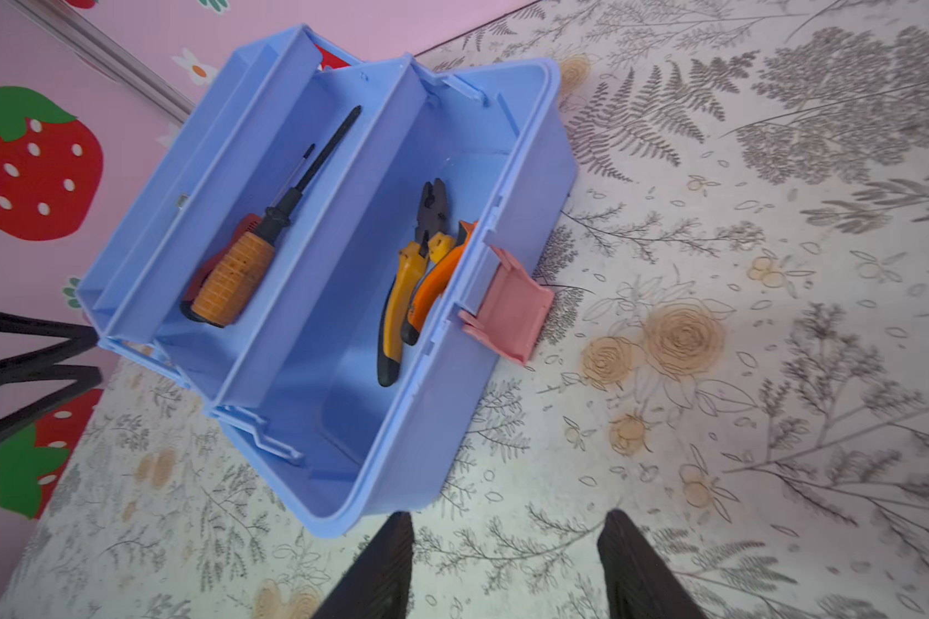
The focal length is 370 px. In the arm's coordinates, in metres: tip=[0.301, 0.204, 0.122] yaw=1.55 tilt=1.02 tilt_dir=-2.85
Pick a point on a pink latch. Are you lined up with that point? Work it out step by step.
Pink latch: pixel (508, 322)
Where the gripper would land if lowered straight down: (603, 531)
Offset right in the image ≈ -0.037 m
Offset up in the image ≈ 0.102 m
Image right, in the arm's axes = (cos(yaw), sin(yaw)) = (cos(1.55), sin(1.55)) = (0.021, 1.000)
Image up, in the arm's axes = (-sin(yaw), cos(yaw)) = (-1.000, 0.021)
Move = offset right · image right + offset up · image up = -0.037 · (0.021, 1.000) + 0.102 · (-1.000, 0.021) = (-0.103, -0.035) m
New position = tip + move = (0.301, 0.204) + (-0.103, -0.035) = (0.198, 0.169) m
Length of the move = √((-0.103)² + (-0.035)²) = 0.109 m
Lined up (within 0.02 m)? 0.109 ≥ 0.02, so no
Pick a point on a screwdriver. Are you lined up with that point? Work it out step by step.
Screwdriver: pixel (232, 283)
Where the gripper would land if lowered straight down: (603, 531)
Offset right in the image ≈ -0.213 m
Offset up in the image ≈ 0.141 m
Image right, in the arm's axes = (cos(yaw), sin(yaw)) = (cos(1.55), sin(1.55)) = (0.021, 1.000)
Image up, in the arm's axes = (-sin(yaw), cos(yaw)) = (-1.000, 0.021)
Move = offset right · image right + offset up · image up = -0.213 · (0.021, 1.000) + 0.141 · (-1.000, 0.021) = (-0.145, -0.210) m
New position = tip + move = (0.301, 0.204) + (-0.145, -0.210) = (0.156, -0.006) m
Length of the move = √((-0.145)² + (-0.210)²) = 0.255 m
Lined up (within 0.02 m)? 0.255 ≥ 0.02, so no
